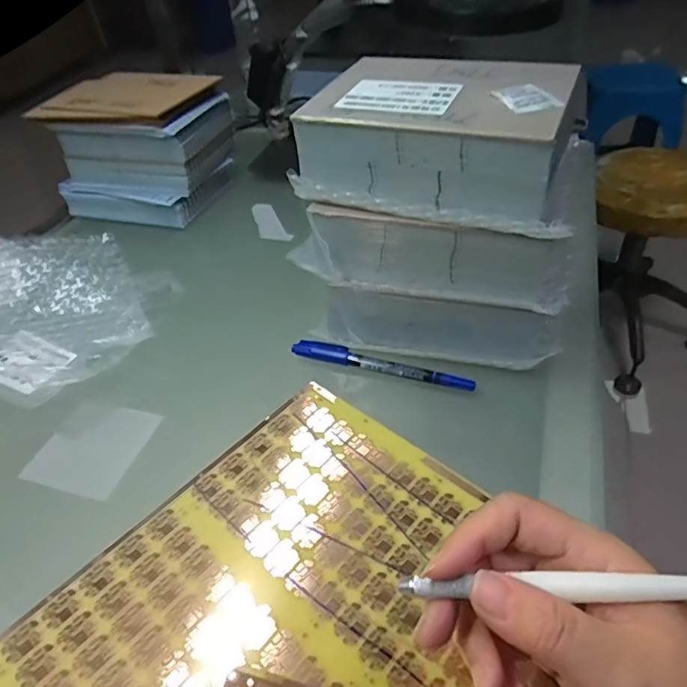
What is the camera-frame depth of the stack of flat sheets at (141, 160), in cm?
59.9
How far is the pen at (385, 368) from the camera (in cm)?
39.5
